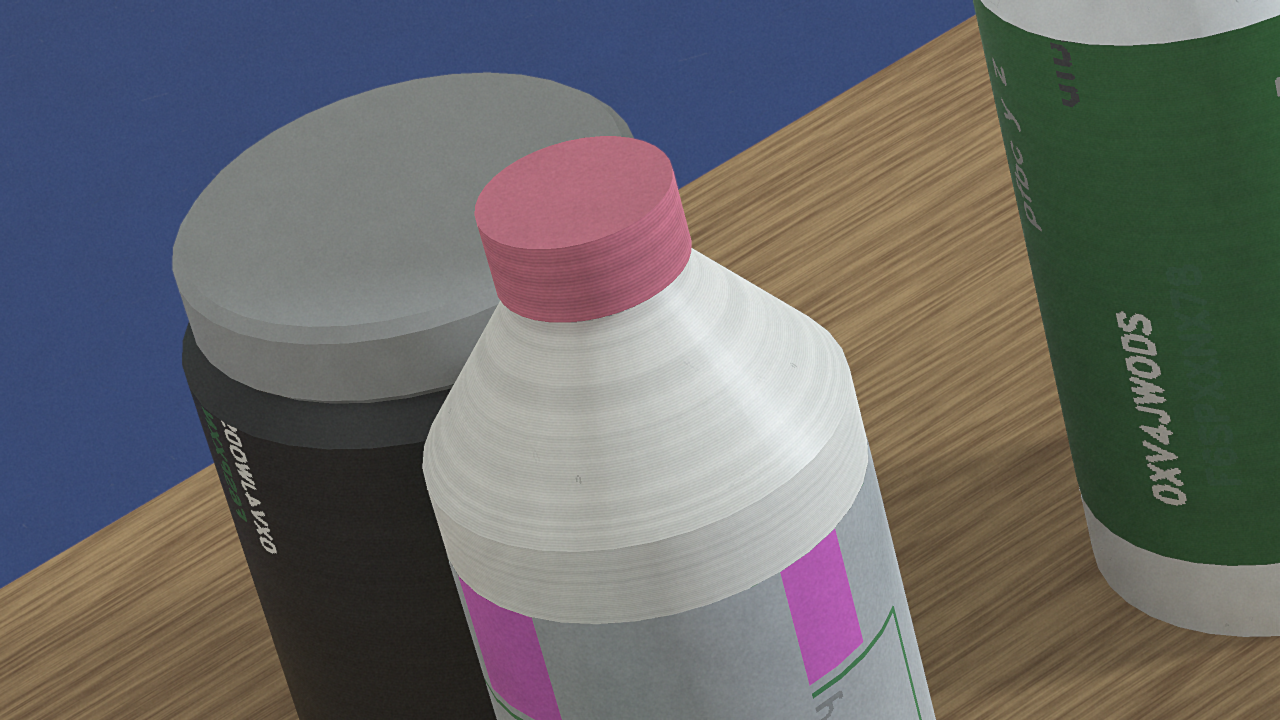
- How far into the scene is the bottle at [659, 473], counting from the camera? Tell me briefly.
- The scene depth at the bottle at [659, 473] is 73.2 centimeters.
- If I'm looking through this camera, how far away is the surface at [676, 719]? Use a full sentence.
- The distance between the lens and the surface at [676, 719] is 74.9 centimeters.
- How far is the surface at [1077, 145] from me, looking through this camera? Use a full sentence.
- In camera coordinates, the surface at [1077, 145] has a depth of 79.0 centimeters.
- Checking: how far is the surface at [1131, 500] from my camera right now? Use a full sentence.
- In this image, the depth of the surface at [1131, 500] is roughly 83.2 centimeters.
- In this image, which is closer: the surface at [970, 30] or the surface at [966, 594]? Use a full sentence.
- Between the surface at [970, 30] and the surface at [966, 594], the one closer to the camera is the surface at [966, 594].
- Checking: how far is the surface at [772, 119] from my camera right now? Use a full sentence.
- The surface at [772, 119] has a depth from the camera of 297.5 centimeters.
